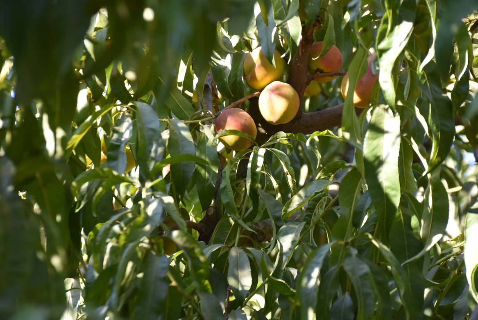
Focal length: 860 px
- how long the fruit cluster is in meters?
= 0.25
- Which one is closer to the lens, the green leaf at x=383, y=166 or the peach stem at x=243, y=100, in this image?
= green leaf
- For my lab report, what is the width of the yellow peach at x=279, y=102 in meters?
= 0.06
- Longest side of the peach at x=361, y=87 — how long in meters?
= 0.08
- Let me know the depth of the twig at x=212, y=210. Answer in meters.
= 1.29
